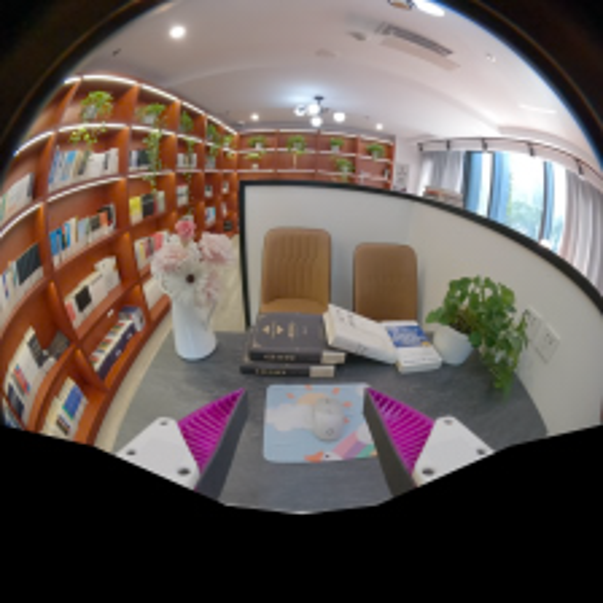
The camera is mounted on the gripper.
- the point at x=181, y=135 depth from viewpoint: 180 cm
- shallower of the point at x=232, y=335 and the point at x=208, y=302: The point at x=208, y=302
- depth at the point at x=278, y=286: 145 cm
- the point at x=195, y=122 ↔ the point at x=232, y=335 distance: 306 cm
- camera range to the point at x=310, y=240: 137 cm
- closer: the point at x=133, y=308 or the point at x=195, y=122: The point at x=133, y=308
